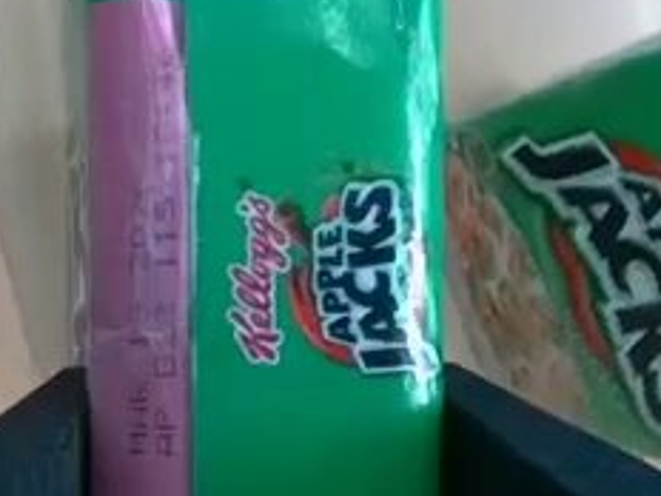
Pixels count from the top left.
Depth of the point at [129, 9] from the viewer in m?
0.09 m.
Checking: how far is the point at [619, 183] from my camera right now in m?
0.16 m.
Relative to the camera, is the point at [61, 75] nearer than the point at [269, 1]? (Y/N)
N.
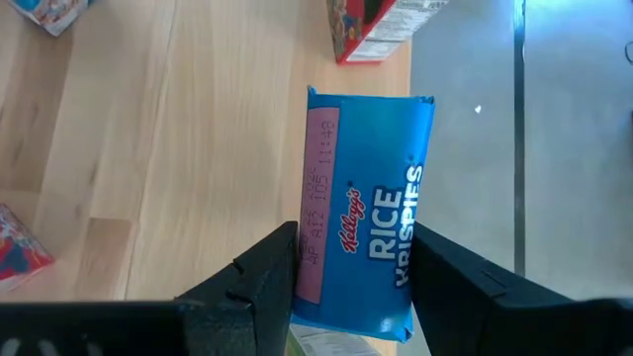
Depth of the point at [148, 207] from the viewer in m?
0.21 m.
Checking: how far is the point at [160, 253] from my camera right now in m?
0.21 m.
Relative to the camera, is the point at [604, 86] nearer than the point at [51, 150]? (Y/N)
N.
